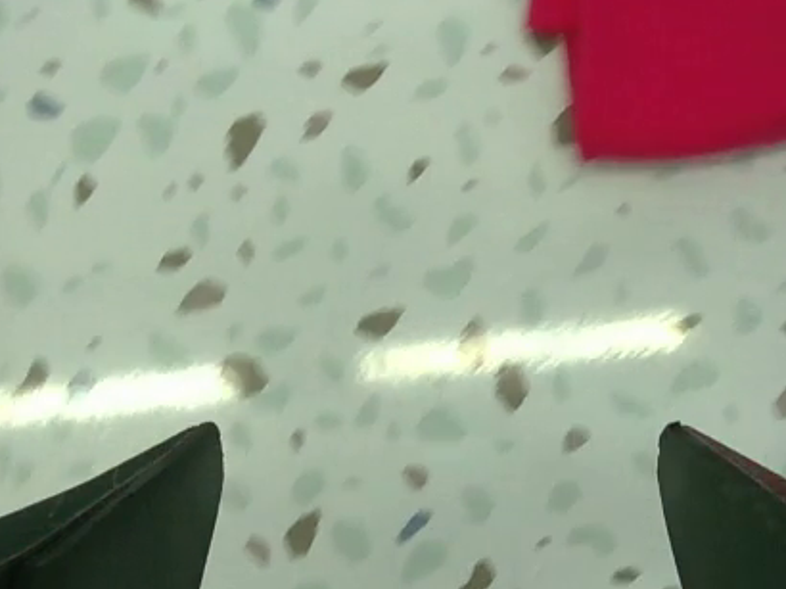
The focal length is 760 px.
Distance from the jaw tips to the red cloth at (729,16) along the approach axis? That'd be 23.0cm.
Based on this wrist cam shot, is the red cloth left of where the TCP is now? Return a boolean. false
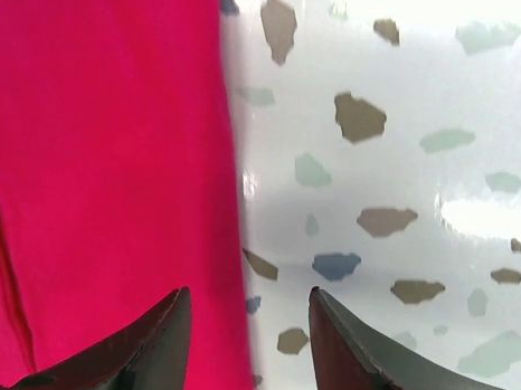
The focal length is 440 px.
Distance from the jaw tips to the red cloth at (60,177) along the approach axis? That'd be 6.2cm.
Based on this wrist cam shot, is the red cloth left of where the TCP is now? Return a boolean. true
